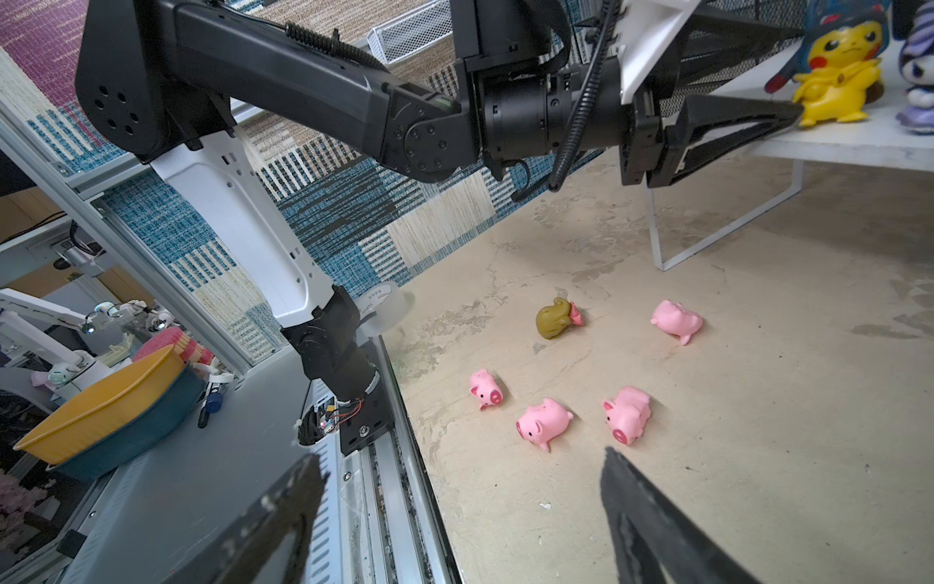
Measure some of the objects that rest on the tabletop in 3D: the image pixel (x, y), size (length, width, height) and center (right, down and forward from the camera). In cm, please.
- pink pig toy: [540, 424], [4.5, 2.3, 2.9], [7.3, 11.6, 30.6] cm
- pink pig toy: [672, 318], [4.0, 2.0, 3.8], [20.5, 3.2, 32.3] cm
- pink pig toy: [484, 387], [3.3, 2.6, 2.8], [2.3, 10.4, 36.5] cm

